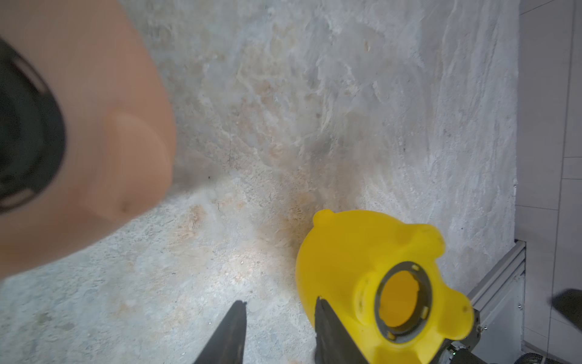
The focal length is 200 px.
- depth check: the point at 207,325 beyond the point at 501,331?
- No.
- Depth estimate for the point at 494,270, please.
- Approximately 40.4cm.
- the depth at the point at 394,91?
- Approximately 22.2cm.
